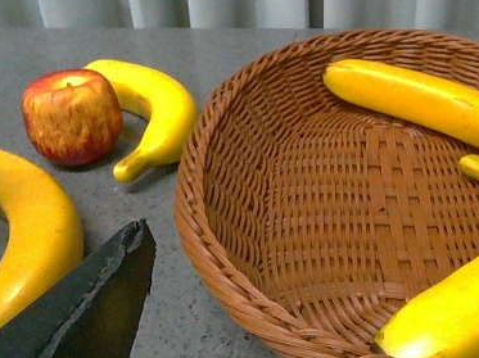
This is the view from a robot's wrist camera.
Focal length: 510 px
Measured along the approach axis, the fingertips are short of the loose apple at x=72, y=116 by 24.1 cm.
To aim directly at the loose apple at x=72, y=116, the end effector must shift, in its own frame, down.
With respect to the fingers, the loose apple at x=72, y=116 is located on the left.
